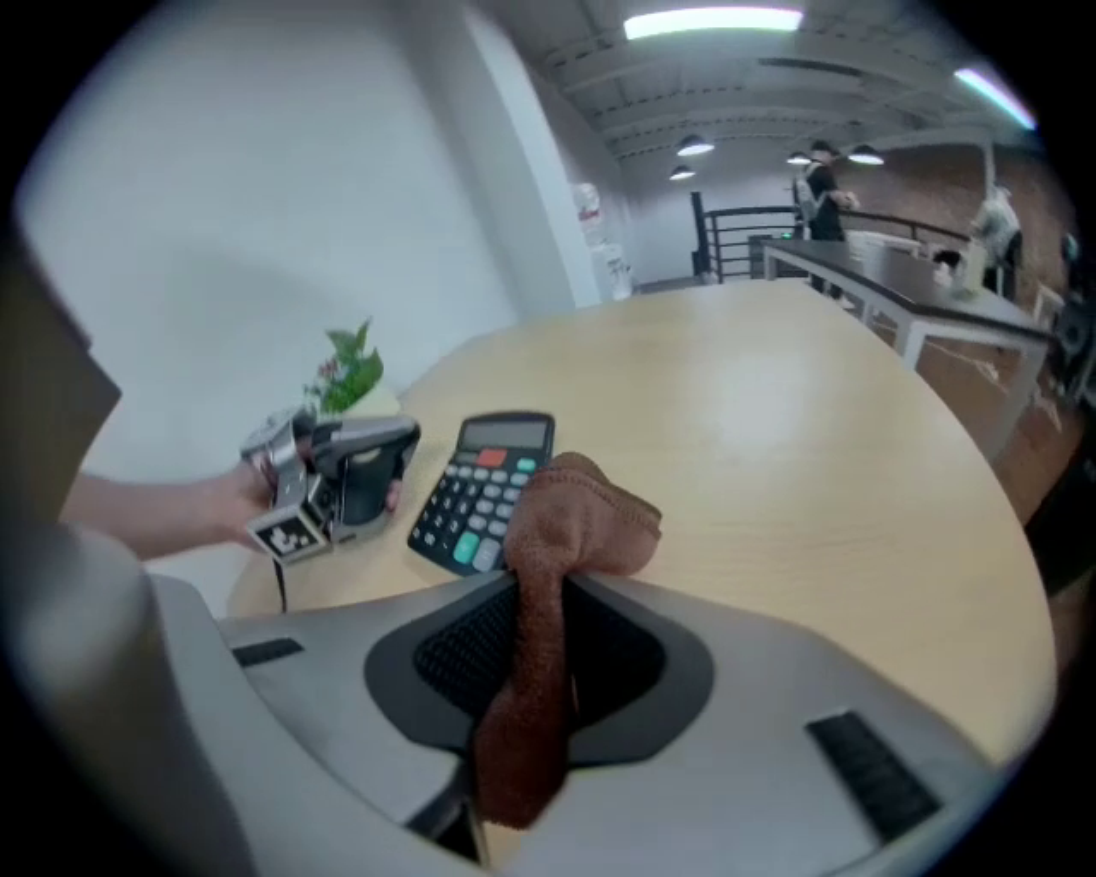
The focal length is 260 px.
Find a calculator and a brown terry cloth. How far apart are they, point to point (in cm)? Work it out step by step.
Calculator: pixel (458, 531), depth ~ 19.4 cm
Brown terry cloth: pixel (576, 521), depth ~ 11.1 cm
Difference in the image plane ~ 9.2 cm
Depth difference = 19.4 - 11.1 = 8.3 cm
Distance = sqrt(difference in the image plane**2 + depth difference**2) = sqrt(9.2**2 + 8.3**2) = 12.4 cm
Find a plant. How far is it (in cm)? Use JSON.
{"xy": [348, 375], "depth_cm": 42.8}
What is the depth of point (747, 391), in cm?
22.3
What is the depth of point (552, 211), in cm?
94.7
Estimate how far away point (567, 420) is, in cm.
29.3
